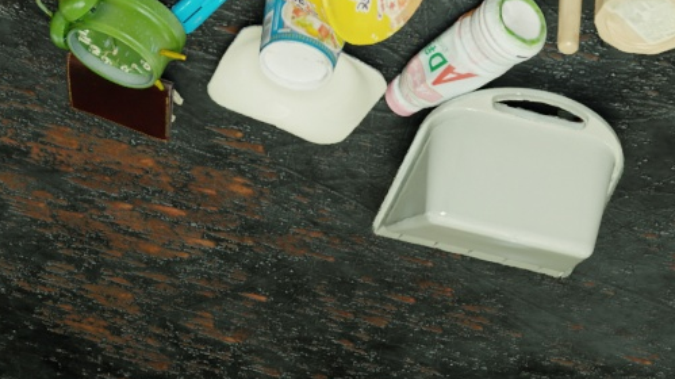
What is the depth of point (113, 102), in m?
1.33
